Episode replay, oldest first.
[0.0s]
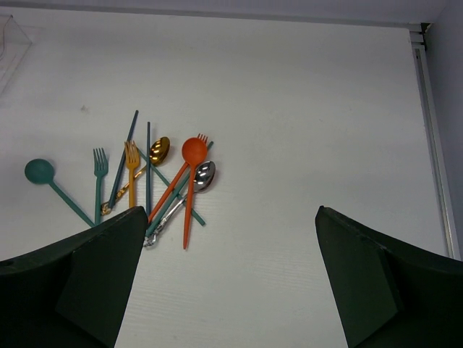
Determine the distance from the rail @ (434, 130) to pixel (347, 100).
6.3in.

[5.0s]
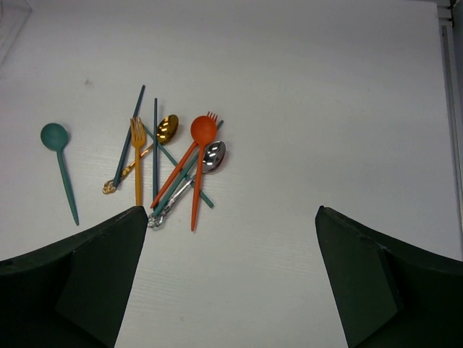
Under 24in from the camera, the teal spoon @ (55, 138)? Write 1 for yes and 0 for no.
1

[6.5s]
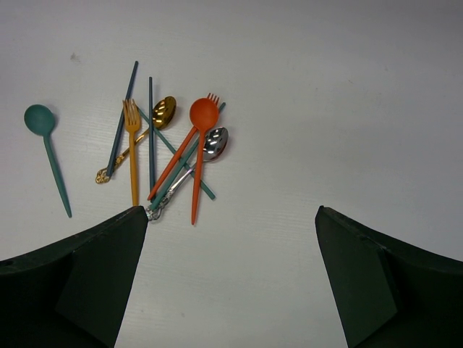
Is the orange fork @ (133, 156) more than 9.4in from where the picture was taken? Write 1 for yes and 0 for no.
1

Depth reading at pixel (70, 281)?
3.2in.

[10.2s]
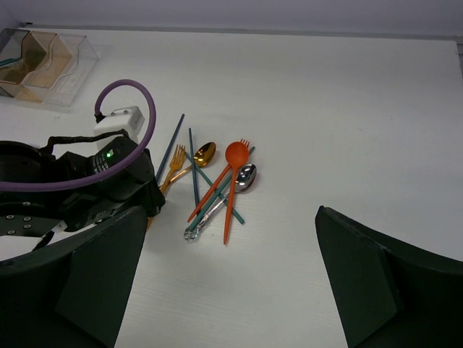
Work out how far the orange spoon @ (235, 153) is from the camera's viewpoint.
19.6in.

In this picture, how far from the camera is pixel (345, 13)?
23.4in.

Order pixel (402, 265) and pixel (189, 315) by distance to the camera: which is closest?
Pixel (402, 265).

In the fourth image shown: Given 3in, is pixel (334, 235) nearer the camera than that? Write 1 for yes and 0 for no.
0

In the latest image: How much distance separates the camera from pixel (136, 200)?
15.1in.

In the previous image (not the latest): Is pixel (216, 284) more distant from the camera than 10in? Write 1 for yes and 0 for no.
1

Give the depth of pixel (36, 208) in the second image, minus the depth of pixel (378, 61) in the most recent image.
-5.4in.

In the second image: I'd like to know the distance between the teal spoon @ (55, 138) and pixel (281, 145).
14.4in.

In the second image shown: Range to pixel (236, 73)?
19.6in.

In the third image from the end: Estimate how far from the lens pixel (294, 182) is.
17.0in.

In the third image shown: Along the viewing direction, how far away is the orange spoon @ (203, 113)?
15.9in.

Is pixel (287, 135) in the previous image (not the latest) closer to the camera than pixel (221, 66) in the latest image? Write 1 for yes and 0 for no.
1

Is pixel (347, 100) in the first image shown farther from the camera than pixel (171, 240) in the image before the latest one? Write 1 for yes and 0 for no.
1

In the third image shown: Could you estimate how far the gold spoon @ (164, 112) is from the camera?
15.9in.

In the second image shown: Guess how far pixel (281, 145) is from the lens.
17.8in.

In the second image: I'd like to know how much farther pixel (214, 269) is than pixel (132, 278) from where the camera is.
10.4in.

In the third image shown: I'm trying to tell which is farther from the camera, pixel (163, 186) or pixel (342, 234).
Pixel (163, 186).

